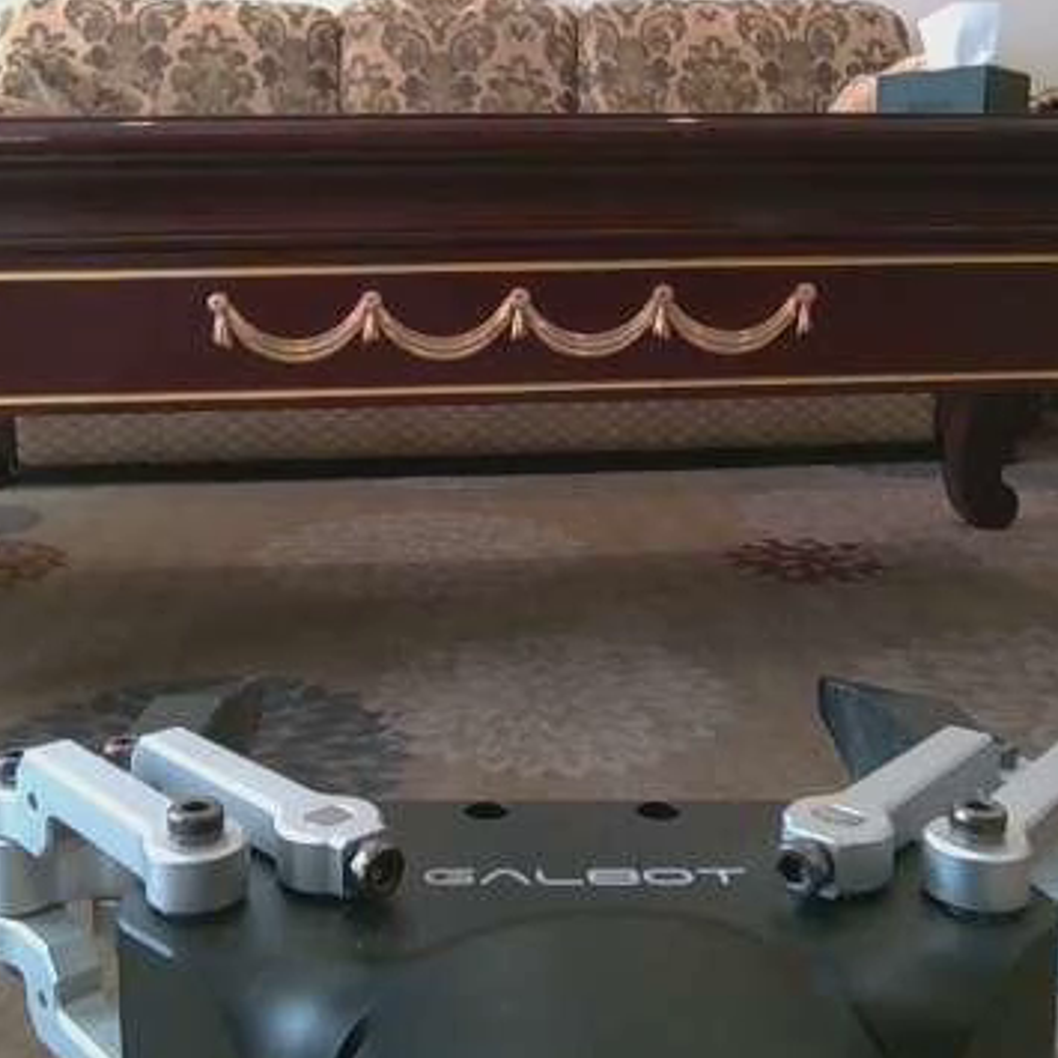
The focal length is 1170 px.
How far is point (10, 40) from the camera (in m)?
2.462
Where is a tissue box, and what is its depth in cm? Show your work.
Location: (961, 87)
Endpoints: (877, 89), (1029, 89)
Size in pixels = 1029 - 877 = 152 px
True size ~ 15.4 cm
Distance from the camera = focal length * true size / size in pixels = 1170 * 15.4 / 152 = 118.5 cm
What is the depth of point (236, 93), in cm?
249.9
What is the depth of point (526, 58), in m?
2.570
